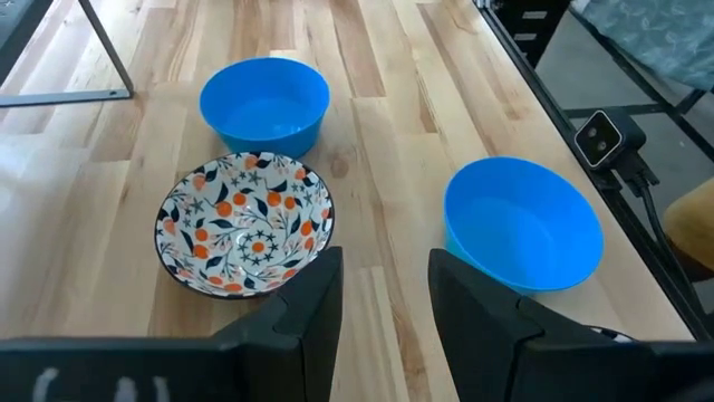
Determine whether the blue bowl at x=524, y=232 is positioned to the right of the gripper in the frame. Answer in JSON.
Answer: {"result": true}
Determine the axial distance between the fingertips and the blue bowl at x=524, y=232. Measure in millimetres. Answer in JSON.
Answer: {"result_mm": 196}
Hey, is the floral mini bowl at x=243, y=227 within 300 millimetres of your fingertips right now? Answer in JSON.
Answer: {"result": true}
